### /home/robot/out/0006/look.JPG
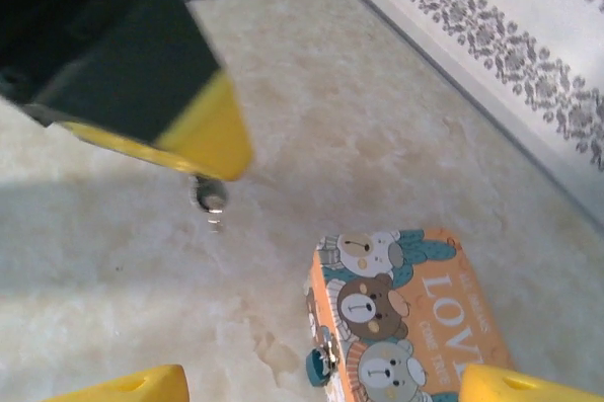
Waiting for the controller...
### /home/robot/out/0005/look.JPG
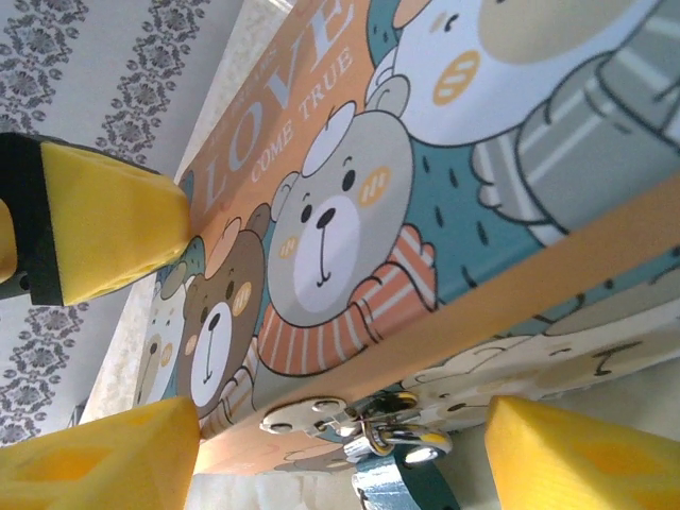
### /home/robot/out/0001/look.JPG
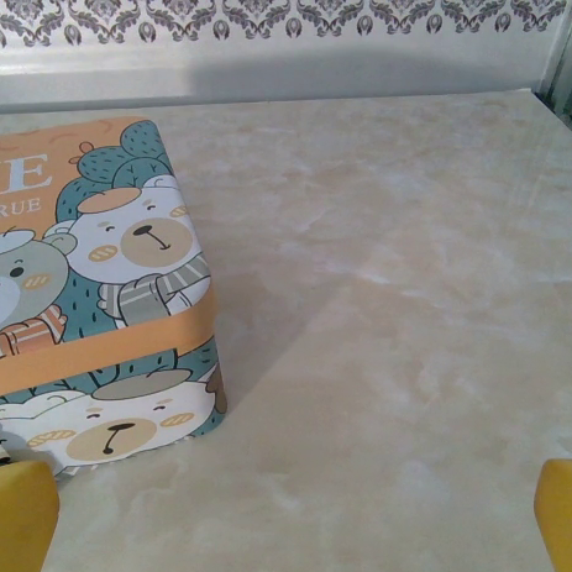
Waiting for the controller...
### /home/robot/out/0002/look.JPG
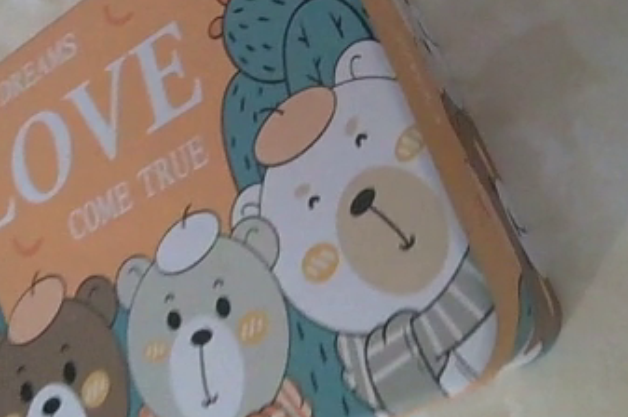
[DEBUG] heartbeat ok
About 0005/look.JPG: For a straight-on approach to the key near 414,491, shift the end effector 19 mm to the right and 29 mm down.
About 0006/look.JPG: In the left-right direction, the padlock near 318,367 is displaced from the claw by 3 mm to the left.
